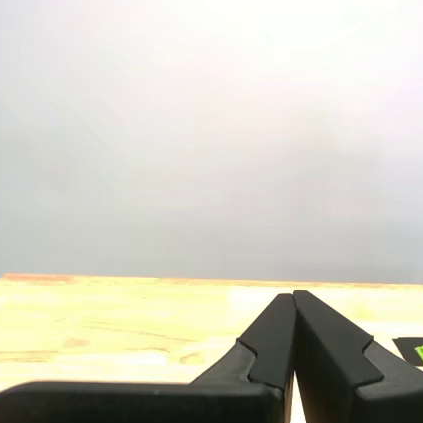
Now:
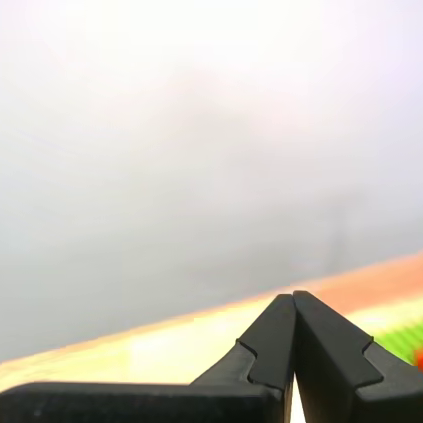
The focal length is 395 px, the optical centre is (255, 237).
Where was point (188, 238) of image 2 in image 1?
[293, 233]
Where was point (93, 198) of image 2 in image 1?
[213, 173]
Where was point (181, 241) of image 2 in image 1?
[286, 234]
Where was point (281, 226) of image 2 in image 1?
[392, 242]
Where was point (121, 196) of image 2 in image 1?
[239, 176]
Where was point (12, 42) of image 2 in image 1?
[179, 17]
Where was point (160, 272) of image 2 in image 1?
[258, 261]
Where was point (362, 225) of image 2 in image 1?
out of view
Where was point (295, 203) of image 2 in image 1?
[412, 221]
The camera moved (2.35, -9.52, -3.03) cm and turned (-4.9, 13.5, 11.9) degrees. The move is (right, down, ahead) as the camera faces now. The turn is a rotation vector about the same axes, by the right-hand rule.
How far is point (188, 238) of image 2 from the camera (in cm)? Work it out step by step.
Same point in image 1: (293, 233)
Lens distortion: small
With the camera's turn undone = (293, 233) rotated by (4.9, -13.5, -11.9) degrees = (195, 201)
Disparity in y = 201 - 238 = -37 px
Pixels from centre = 201 - 237 = -36 px
Depth = (focal length × move down - pixels from centre × move ahead) / disparity = (395 × (-9.52) - (-36) × (-3.03)) / (-37) = (-3760.4 - 109.08) / (-37) = -3869.48 / (-37) = 104.6 cm
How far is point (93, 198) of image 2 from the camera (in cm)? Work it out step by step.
Same point in image 1: (213, 173)
Lens distortion: small
With the camera's turn undone = (213, 173) rotated by (4.9, -13.5, -11.9) degrees = (96, 154)
Disparity in y = 154 - 198 = -44 px
Pixels from centre = 154 - 237 = -83 px
Depth = (focal length × move down - pixels from centre × move ahead) / disparity = (395 × (-9.52) - (-83) × (-3.03)) / (-44) = (-3760.4 - 251.49) / (-44) = -4011.89 / (-44) = 91.2 cm
